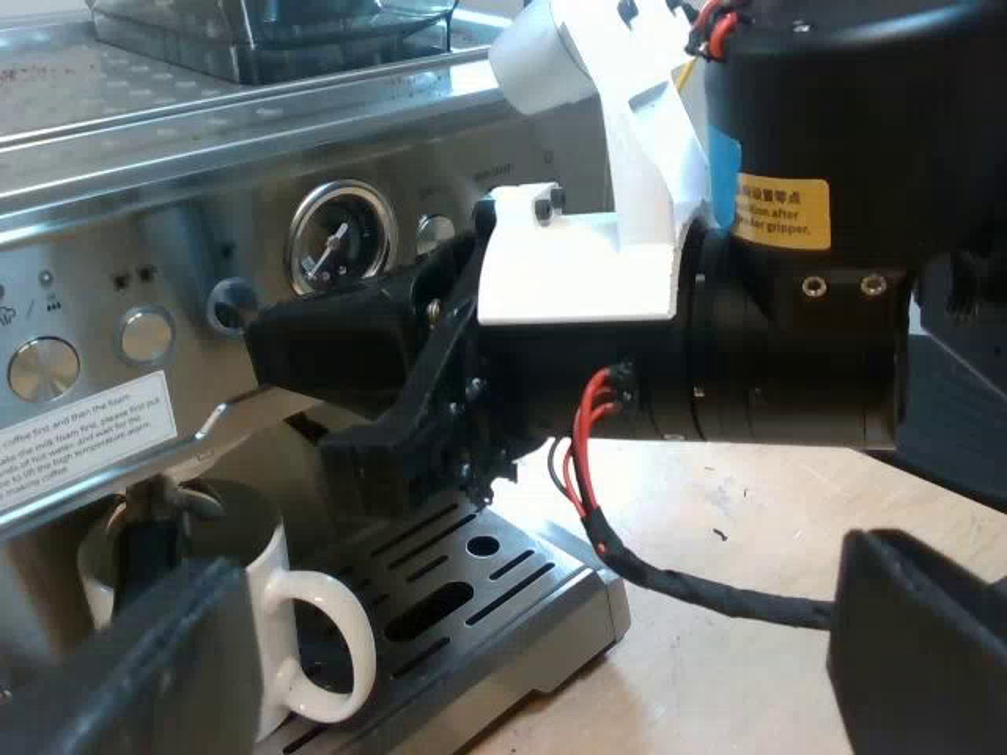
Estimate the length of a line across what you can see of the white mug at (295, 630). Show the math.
Actual size ~ 10.7 cm
Edge pixels: (246, 488), (328, 722)
Size in the image = sqrt((328 - 246)**2 + (722 - 488)**2) = 248 px
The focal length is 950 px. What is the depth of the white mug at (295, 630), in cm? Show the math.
Distance from the camera = focal length * actual size / size in the image = 950 * 10.7 / 248 = 41.0 cm
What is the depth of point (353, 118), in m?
0.315
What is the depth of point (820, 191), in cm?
19.0
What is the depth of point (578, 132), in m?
0.394
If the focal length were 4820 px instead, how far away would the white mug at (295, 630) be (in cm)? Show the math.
Distance from the camera = focal length * actual size / size in the image = 4820 * 10.7 / 248 = 208.0 cm
